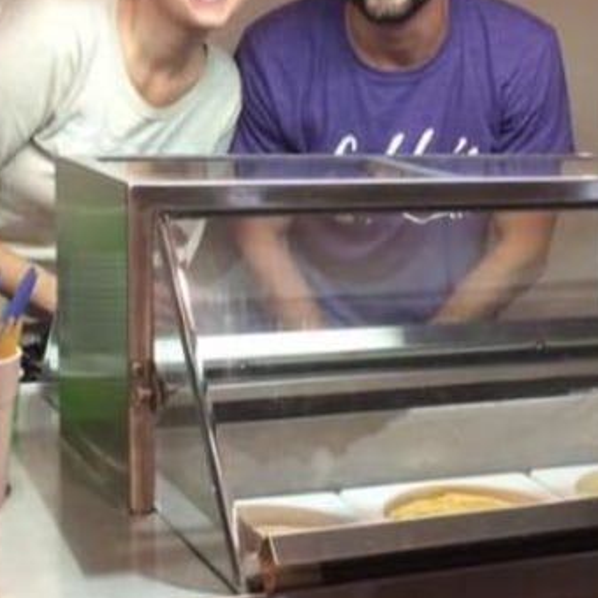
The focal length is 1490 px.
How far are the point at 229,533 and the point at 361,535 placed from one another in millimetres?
107

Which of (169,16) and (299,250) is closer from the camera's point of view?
(299,250)

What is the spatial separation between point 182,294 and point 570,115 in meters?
1.07

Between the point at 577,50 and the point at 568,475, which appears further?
the point at 577,50

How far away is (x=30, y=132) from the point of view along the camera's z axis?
1853mm

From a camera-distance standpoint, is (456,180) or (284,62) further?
(284,62)

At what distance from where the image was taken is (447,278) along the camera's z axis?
1594mm

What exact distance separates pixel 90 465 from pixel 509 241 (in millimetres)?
510

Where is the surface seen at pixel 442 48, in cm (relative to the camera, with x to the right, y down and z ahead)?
(20, -35, 207)

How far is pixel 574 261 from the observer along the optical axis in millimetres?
1684

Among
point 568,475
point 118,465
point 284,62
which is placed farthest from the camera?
point 284,62

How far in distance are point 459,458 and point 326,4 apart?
2.33 ft

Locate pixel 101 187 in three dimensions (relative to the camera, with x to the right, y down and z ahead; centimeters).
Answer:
(-18, -10, 137)

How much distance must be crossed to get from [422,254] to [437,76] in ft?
1.87

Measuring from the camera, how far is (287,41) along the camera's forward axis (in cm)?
200

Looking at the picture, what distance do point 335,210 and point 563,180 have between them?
0.25m

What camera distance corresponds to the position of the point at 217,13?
1.90 metres

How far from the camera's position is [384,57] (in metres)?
2.05

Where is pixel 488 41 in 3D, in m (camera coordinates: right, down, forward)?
(0.26, -0.36, 2.09)

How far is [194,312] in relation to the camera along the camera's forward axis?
141cm

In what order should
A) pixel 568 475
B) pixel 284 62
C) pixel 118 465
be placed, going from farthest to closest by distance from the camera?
1. pixel 284 62
2. pixel 568 475
3. pixel 118 465

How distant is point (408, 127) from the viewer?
206cm

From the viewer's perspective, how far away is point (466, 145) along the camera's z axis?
208 centimetres
